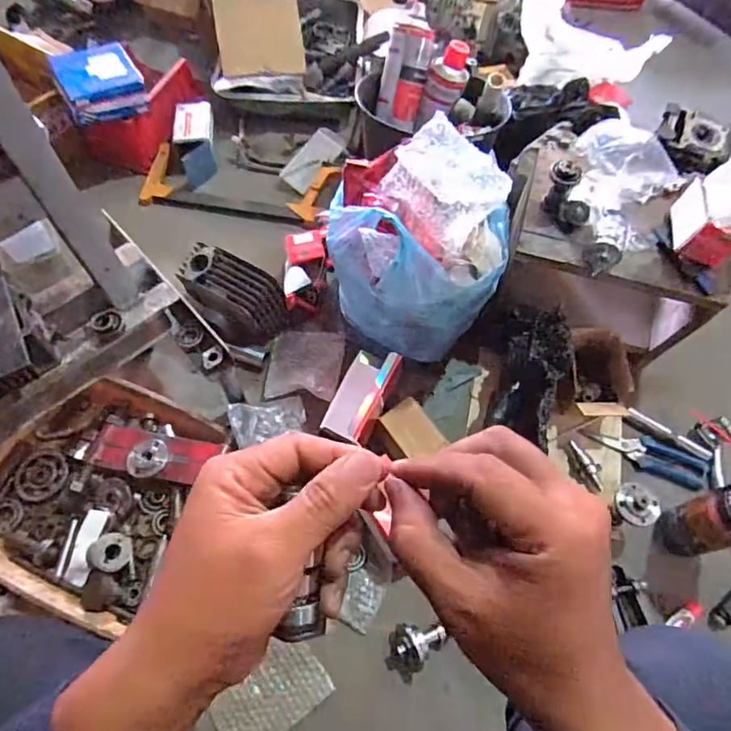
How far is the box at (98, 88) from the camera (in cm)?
93.0
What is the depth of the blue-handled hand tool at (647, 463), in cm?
79.1
